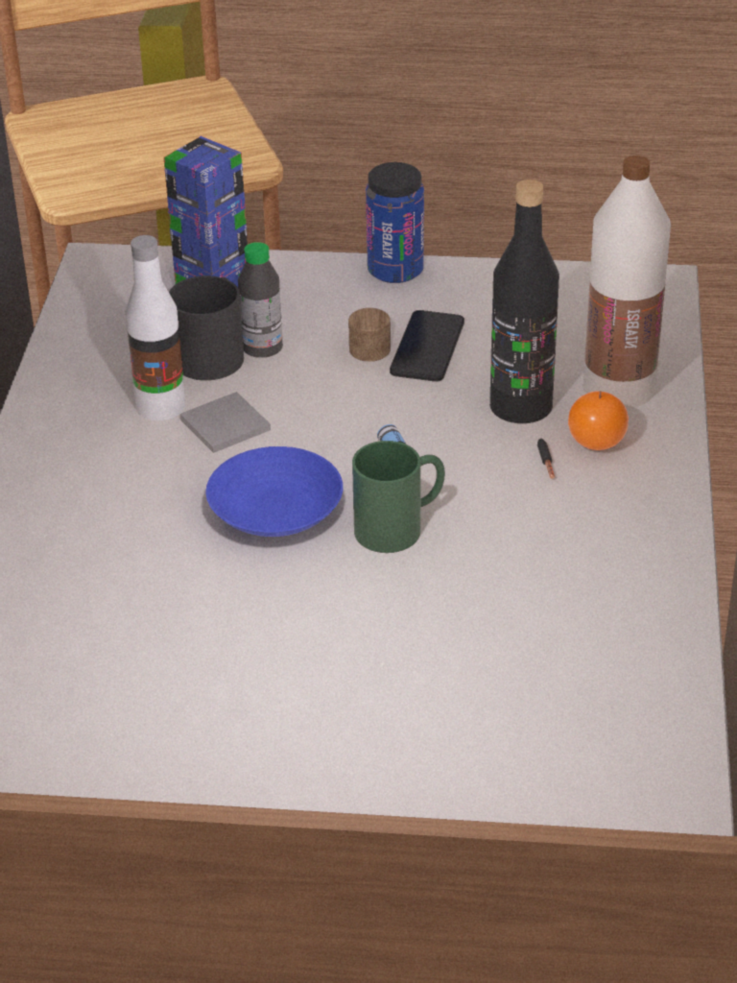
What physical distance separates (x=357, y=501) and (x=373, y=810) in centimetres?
39.9

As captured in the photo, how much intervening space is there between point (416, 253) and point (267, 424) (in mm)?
374

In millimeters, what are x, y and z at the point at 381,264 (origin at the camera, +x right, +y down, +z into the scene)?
(17, -296, 2577)

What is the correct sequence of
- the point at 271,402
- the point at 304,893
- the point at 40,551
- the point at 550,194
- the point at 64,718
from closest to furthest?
1. the point at 304,893
2. the point at 64,718
3. the point at 40,551
4. the point at 271,402
5. the point at 550,194

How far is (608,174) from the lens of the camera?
4.413 meters

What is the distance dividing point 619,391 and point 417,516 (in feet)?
1.125

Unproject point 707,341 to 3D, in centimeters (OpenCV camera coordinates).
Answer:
(67.0, -29.6, 389.7)

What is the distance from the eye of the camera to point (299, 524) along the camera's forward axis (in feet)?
7.241

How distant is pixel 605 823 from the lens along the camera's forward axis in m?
1.863

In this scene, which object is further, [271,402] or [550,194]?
[550,194]

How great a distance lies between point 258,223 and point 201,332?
192.6cm

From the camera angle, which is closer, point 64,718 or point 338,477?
point 64,718

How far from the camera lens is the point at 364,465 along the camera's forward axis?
7.128 feet

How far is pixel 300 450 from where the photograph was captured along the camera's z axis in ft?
7.427

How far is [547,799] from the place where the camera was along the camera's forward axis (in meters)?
1.888

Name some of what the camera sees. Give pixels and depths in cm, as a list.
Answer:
- jar (394, 222): 253.1 cm
- plug (545, 456): 228.4 cm

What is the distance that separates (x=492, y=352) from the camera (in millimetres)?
2322

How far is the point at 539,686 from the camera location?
200.6 centimetres
